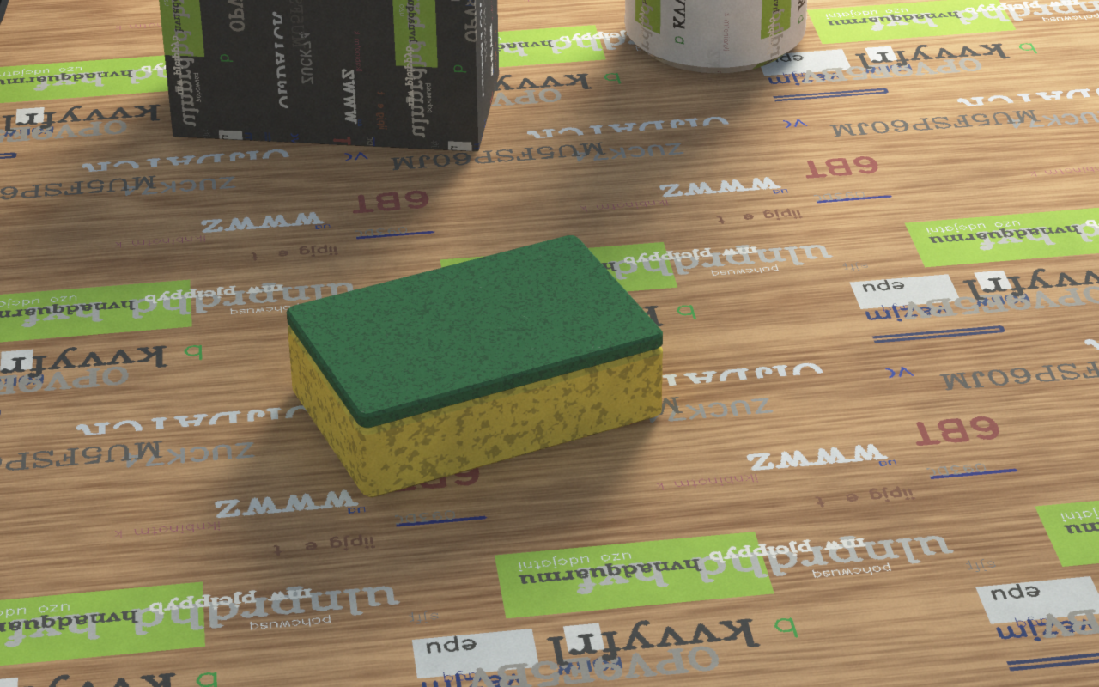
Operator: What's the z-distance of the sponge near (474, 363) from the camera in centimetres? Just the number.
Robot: 91.1
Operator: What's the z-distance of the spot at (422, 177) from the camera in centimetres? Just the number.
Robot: 108.3
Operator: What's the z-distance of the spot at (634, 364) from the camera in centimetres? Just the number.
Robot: 92.6
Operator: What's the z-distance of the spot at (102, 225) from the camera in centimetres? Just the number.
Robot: 105.5
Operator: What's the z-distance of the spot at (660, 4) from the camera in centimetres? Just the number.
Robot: 113.7
